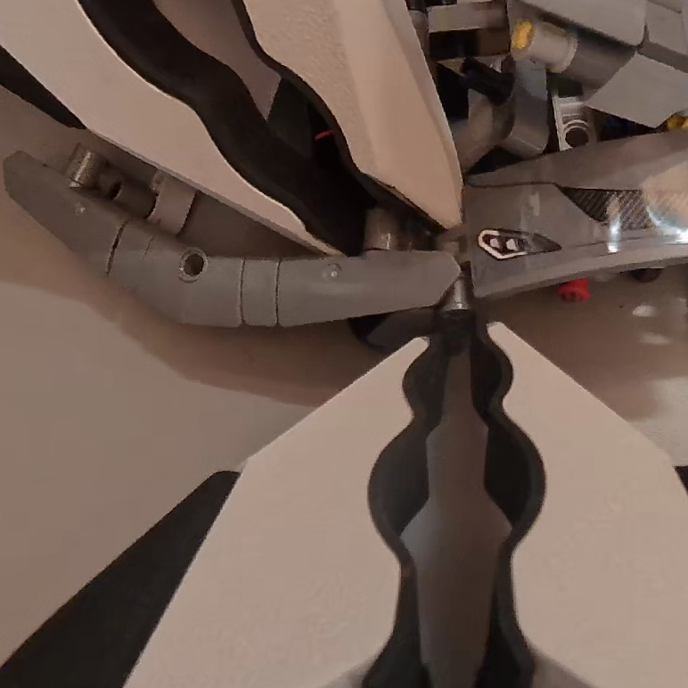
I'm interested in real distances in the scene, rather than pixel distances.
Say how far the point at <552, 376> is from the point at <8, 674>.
It's about 7.9 centimetres.
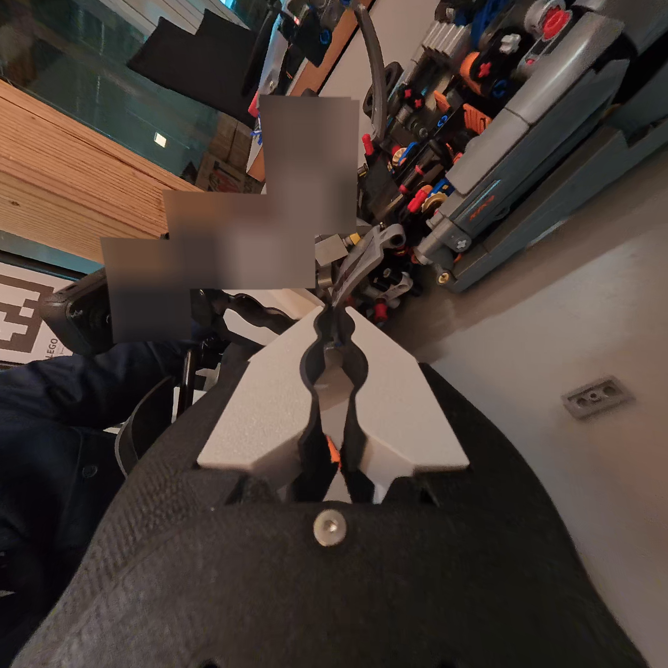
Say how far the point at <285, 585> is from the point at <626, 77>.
It's about 15.3 centimetres.
